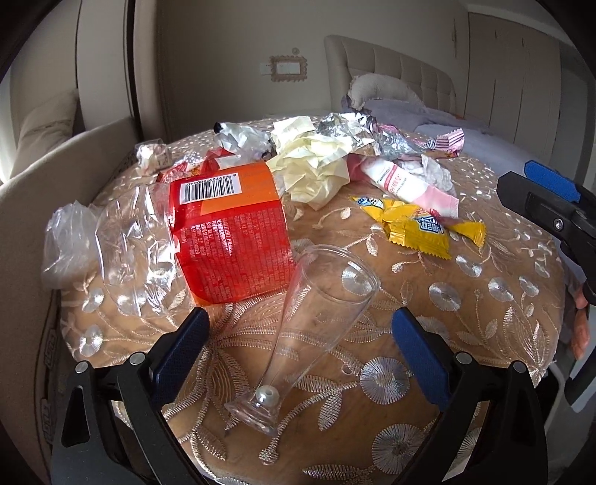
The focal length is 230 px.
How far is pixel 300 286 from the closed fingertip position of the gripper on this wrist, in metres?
0.014

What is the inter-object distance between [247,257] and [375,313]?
0.074m

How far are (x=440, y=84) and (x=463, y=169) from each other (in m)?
2.486

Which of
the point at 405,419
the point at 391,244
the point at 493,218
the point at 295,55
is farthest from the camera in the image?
the point at 295,55

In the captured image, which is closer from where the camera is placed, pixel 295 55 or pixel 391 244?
pixel 391 244

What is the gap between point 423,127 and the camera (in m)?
0.921

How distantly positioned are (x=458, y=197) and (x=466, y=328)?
0.191 meters

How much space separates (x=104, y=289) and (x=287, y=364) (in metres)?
0.147

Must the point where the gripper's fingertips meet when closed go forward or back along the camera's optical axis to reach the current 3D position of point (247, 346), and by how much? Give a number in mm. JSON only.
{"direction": "back", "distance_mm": 26}

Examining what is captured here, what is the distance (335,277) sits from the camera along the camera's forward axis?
139 mm

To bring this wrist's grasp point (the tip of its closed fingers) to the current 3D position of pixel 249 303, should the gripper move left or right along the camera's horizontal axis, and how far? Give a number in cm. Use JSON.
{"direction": "left", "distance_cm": 2.8}

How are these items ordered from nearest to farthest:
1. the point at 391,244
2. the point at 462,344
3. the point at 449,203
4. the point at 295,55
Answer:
the point at 462,344, the point at 449,203, the point at 391,244, the point at 295,55

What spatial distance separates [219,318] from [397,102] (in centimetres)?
164.4

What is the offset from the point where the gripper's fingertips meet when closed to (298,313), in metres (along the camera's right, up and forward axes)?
(0.000, 0.001, -0.011)

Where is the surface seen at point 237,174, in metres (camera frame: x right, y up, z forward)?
(-0.032, 0.038, 0.109)

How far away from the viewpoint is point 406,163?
6.50 inches

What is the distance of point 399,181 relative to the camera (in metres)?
0.170

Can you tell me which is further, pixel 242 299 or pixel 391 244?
pixel 391 244

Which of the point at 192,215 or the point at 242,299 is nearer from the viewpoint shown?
the point at 192,215

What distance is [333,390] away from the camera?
87 millimetres

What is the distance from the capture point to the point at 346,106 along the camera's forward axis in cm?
125.9

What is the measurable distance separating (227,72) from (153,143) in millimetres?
1182

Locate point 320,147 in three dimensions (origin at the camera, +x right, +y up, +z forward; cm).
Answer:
(1.7, 8.0, 16.8)

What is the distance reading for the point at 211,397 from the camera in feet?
0.271

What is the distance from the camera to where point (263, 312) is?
0.120 meters

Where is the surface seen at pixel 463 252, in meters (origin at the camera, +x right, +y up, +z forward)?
(0.134, -0.002, 0.152)

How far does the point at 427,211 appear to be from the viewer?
0.146 metres
